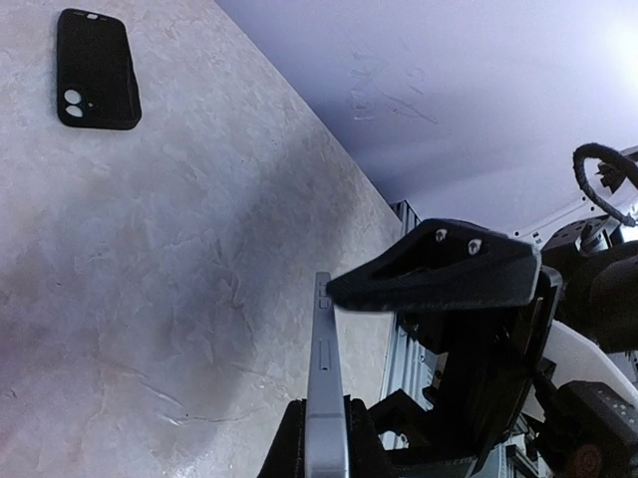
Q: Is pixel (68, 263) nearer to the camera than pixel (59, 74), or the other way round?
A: pixel (68, 263)
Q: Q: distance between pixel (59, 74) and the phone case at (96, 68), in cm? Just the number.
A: 3.8
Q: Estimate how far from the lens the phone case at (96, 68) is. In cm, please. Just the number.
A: 24.3
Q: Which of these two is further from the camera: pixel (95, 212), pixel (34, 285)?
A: pixel (95, 212)
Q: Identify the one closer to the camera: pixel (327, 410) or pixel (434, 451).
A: pixel (327, 410)
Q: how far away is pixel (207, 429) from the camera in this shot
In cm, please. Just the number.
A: 20.9
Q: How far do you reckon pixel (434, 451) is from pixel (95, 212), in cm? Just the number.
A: 25.4
